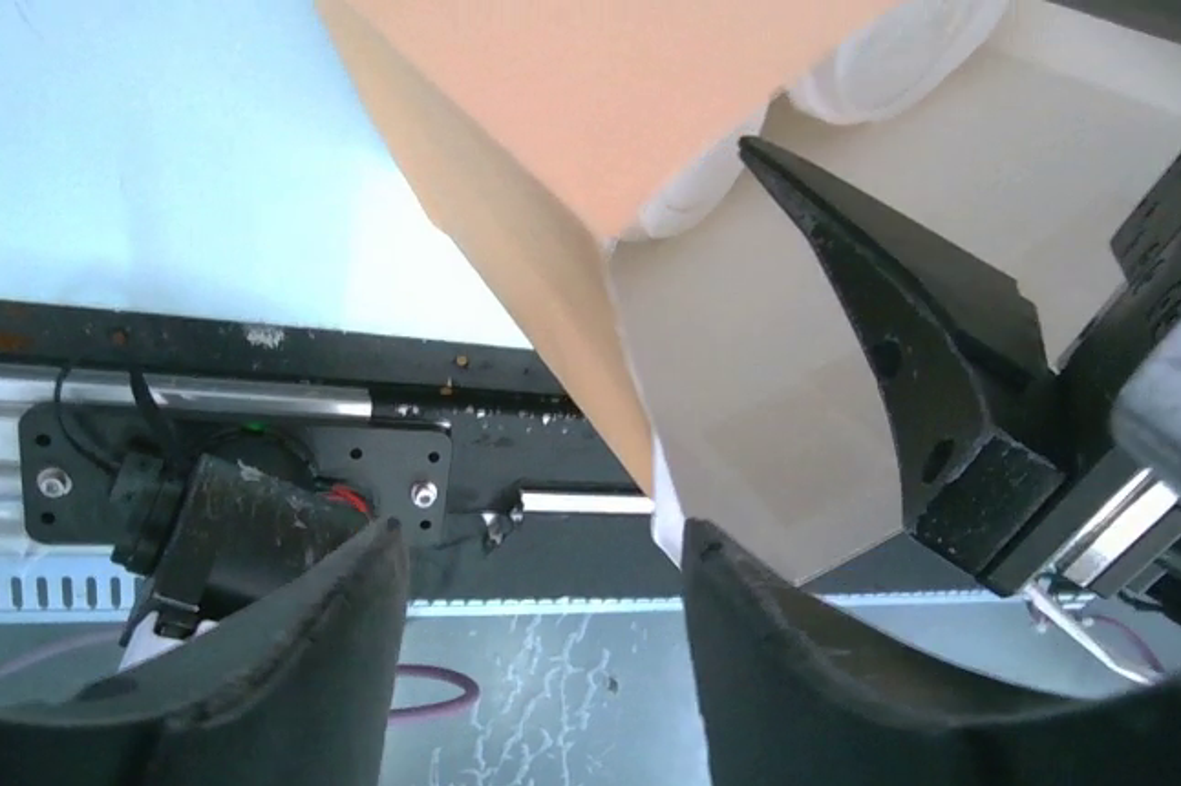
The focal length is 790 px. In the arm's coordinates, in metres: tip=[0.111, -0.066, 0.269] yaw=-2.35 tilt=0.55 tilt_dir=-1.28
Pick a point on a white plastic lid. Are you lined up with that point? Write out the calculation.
White plastic lid: at (894, 59)
Spot straight below the gripper: (395, 277)
Error right in the image ≈ 0.161 m
Error up in the image ≈ 0.090 m
Image right, in the arm's axes = (cos(yaw), sin(yaw)) = (cos(-2.35), sin(-2.35)) = (-0.703, -0.711)
Image up, in the arm's axes = (-sin(yaw), cos(yaw)) = (0.711, -0.703)
Move = error right × image right + error up × image up = 0.161 × (-0.703, -0.711) + 0.090 × (0.711, -0.703) = (-0.049, -0.178) m
Target = tip + move = (0.111, -0.066) + (-0.049, -0.178) = (0.062, -0.244) m
Length of the move = √((-0.049)² + (-0.178)²) = 0.185 m
Lined up (within 0.02 m)? 0.185 ≥ 0.02, so no
